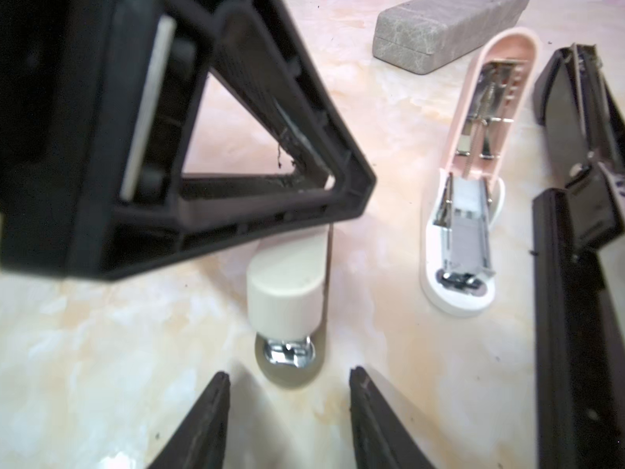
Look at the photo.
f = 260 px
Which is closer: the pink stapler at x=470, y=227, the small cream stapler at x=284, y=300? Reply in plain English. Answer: From the camera's viewpoint, the closer of the pink stapler at x=470, y=227 and the small cream stapler at x=284, y=300 is the small cream stapler.
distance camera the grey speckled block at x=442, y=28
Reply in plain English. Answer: From where the picture was taken, the grey speckled block at x=442, y=28 is about 22.5 cm away.
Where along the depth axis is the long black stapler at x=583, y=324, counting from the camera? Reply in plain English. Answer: The range from the camera to the long black stapler at x=583, y=324 is 10.9 cm.
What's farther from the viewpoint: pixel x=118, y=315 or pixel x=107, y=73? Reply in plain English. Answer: Looking at pixel x=118, y=315 and pixel x=107, y=73, the one further back is pixel x=118, y=315.
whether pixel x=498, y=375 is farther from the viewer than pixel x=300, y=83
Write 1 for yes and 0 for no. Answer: 1
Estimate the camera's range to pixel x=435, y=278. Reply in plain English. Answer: Measured from the camera, pixel x=435, y=278 is 11.9 cm away.
